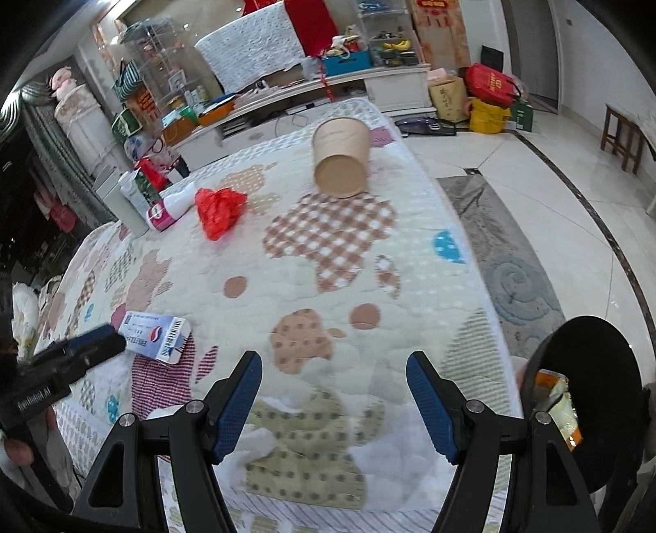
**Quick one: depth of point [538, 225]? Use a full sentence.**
Looking through the camera, point [538, 225] is about 74.5 centimeters away.

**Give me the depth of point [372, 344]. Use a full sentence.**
From the lens, point [372, 344] is about 16.0 centimeters away.

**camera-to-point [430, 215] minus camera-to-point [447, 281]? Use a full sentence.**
Point [430, 215] sits deeper in the scene than point [447, 281], by 4.1 centimeters.

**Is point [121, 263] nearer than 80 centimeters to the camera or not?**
Yes.

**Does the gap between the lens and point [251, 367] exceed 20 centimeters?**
No.

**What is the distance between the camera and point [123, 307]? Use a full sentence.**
The distance between the lens and point [123, 307] is 27.3 centimeters.

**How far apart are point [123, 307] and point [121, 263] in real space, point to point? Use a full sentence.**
The distance of point [123, 307] from point [121, 263] is about 15.7 centimeters.

